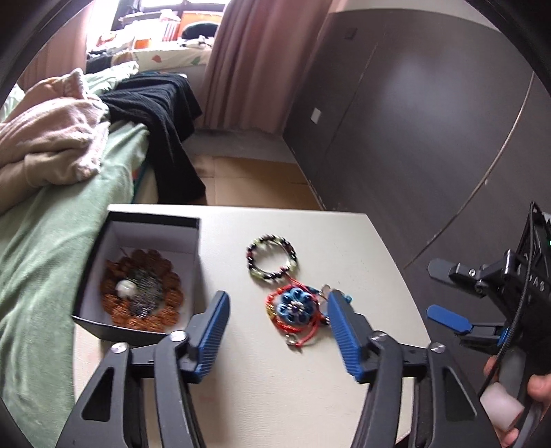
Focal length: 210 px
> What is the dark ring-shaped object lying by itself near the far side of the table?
It looks like a dark beaded bracelet with a few lighter beads.
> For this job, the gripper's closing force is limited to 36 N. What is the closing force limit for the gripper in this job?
The gripper's closing force is limited to 36 N.
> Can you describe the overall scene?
A white table holds some beaded jewellery and an open container with brown beads inside, with a gripper reaching in from the front. A bed with a green cover and piled fabric is on the left, and a dark panelled surface is on the right. A hand is partly visible at the right edge, and pink curtains hang in the background.
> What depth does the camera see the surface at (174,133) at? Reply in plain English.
Estimated at 0.579 m.
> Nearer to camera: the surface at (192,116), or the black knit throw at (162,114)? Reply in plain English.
The black knit throw at (162,114) is the nearer one.
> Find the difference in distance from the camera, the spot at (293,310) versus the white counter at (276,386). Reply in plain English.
The spot at (293,310) sits 0.045 m further back.
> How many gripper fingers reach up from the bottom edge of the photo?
Two gripper fingers reach up from the bottom edge.
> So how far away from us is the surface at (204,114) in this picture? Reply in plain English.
The camera is 1.216 m from the surface at (204,114).
